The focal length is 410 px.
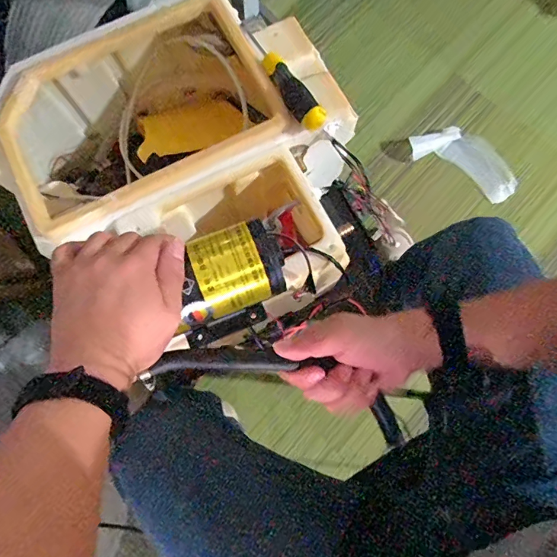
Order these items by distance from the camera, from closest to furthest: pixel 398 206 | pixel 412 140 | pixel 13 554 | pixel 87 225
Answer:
1. pixel 13 554
2. pixel 87 225
3. pixel 412 140
4. pixel 398 206

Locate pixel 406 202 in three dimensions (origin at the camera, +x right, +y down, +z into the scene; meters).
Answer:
(0.434, -0.257, 1.397)

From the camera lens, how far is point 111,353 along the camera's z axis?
0.29 m

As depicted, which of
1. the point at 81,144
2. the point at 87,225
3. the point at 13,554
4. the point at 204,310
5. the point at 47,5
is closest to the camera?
the point at 13,554

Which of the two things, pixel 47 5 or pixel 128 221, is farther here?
pixel 47 5

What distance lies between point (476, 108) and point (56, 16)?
4.025 ft

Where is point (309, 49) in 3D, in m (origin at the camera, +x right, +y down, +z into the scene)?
(0.037, -0.274, 0.494)

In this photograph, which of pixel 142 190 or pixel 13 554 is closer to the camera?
pixel 13 554

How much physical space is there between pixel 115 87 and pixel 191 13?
0.16 metres

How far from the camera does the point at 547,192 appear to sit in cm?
153.2

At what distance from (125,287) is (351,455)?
0.88 m

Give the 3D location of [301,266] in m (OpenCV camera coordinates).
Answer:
(0.024, -0.012, 0.421)

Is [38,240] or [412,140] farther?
[412,140]

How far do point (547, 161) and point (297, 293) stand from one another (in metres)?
1.40

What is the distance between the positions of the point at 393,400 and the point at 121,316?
251mm

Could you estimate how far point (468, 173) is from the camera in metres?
1.18

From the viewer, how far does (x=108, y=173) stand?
669 mm

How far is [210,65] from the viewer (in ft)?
1.92

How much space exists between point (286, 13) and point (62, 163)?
39.93 inches

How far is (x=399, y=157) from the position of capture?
119.3cm

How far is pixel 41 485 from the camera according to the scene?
225 millimetres

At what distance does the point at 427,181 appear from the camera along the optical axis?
4.189 ft

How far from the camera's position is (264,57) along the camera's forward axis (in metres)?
0.47
